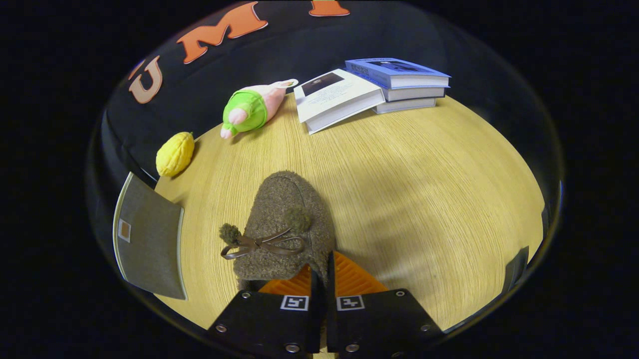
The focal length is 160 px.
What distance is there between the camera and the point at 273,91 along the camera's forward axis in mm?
291

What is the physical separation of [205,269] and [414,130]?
1.486 feet

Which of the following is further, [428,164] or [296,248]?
[428,164]

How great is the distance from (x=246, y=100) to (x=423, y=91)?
0.362m

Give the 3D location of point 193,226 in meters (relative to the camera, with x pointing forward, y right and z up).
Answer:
(0.246, -0.266, -0.095)

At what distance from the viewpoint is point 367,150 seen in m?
0.242

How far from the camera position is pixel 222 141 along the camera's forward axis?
0.409 metres

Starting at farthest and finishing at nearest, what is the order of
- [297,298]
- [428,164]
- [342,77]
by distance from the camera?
[342,77] → [428,164] → [297,298]

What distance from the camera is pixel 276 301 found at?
61mm

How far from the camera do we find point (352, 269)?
10.7 centimetres

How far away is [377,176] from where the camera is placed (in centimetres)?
20.9

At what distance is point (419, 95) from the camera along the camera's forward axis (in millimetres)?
239

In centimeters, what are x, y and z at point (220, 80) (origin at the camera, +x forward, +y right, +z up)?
(40.5, -40.4, 47.3)

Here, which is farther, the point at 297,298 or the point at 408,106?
the point at 408,106

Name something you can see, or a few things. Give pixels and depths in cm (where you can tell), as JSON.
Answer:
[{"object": "white book", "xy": [337, 97], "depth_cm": 26.7}, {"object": "grey fabric panel", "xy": [149, 240]}, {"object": "wooden table", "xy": [424, 189], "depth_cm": 18.0}, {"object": "thin brown bow", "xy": [262, 244], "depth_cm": 11.6}, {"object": "green-and-pink plush toy", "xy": [251, 109], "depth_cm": 28.7}, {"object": "fuzzy brown shoe", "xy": [284, 224], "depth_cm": 13.1}]

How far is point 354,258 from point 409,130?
0.249m

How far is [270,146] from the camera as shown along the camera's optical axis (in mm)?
312

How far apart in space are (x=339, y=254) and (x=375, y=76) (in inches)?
13.80
